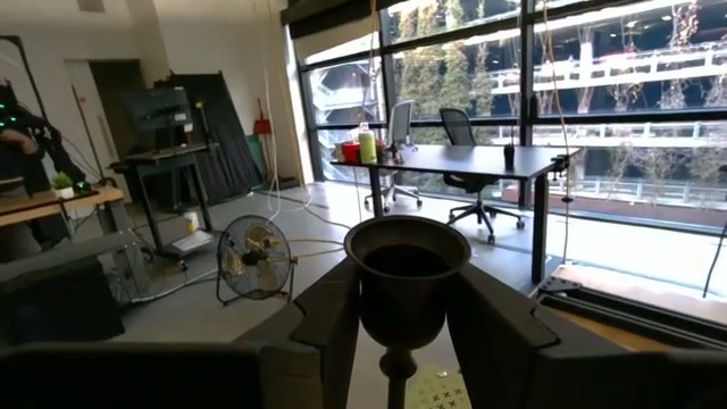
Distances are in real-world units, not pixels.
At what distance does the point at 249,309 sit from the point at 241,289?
176 millimetres

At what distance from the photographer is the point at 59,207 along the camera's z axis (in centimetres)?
223.5

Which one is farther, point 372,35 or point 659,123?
point 372,35

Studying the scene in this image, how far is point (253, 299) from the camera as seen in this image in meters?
2.557

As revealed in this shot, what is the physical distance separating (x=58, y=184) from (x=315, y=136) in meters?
3.383

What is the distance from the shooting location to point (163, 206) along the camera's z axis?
401.8cm

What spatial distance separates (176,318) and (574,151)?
347.1 centimetres

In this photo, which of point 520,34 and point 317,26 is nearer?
point 520,34

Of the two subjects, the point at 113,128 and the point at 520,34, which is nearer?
the point at 520,34

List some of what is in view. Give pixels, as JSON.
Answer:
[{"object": "black candle stick holder", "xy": [404, 273]}]

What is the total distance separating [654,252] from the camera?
2612mm

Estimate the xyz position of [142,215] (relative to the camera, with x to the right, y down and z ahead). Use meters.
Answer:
(-2.273, 0.072, 3.701)

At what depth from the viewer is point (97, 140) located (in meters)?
4.278

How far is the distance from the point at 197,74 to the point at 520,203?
4050 millimetres

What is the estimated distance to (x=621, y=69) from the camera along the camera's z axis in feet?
9.520

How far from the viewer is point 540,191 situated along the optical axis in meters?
2.183

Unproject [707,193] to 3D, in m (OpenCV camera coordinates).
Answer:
(2.595, -0.110, 2.773)

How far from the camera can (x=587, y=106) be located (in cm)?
313.2
